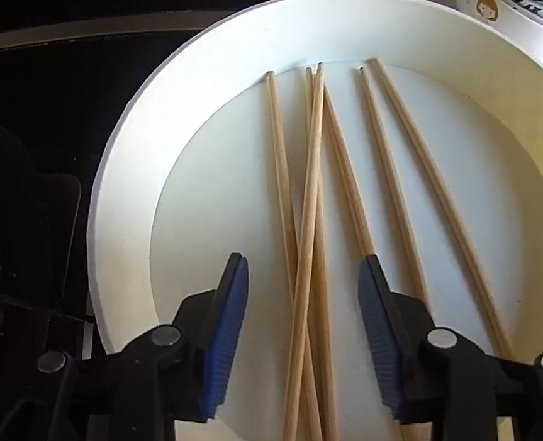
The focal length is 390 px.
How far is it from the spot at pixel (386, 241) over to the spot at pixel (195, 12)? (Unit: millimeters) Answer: 244 mm.
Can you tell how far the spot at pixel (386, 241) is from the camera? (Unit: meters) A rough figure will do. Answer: 0.21 m.
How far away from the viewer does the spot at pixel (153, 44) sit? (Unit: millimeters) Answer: 292 mm.
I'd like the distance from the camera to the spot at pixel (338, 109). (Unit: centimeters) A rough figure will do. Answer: 24 cm.
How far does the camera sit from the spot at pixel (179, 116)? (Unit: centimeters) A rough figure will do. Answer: 21 cm.
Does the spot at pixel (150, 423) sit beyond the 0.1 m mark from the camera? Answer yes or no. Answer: No.
